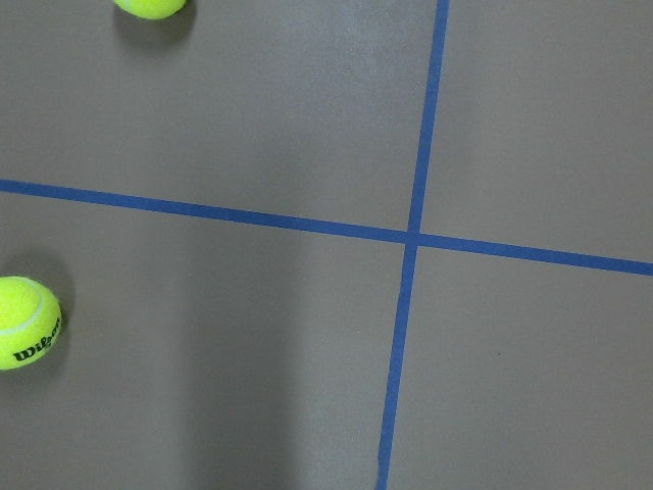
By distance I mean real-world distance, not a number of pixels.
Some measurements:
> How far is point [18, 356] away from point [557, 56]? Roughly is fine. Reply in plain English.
Close to 478 millimetres.
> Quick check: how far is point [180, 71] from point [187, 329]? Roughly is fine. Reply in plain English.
I get 215 millimetres.
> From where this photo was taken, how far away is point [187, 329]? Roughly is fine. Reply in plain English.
About 389 millimetres.
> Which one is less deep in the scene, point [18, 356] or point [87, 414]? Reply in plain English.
Pretty sure it's point [18, 356].
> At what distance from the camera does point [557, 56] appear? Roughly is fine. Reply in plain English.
Its depth is about 389 millimetres.
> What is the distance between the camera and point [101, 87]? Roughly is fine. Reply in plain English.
Approximately 394 millimetres.
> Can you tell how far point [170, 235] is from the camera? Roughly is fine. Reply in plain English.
Depth: 391 millimetres.
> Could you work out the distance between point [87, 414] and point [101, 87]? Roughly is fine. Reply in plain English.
roughly 273 millimetres
